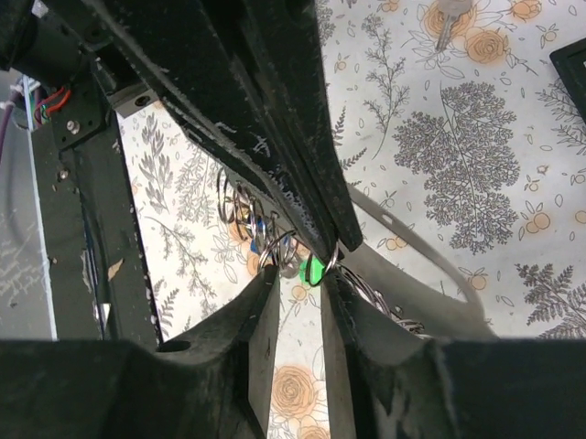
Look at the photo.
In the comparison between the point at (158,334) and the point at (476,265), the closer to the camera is the point at (476,265).
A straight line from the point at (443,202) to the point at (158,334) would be 10.8 in long.
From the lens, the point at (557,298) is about 10.1 in away.
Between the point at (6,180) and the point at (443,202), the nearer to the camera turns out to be the point at (443,202).
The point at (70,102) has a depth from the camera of 18.0 in.
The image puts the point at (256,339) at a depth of 3.6 in.
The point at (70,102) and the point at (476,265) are 18.0 in apart.
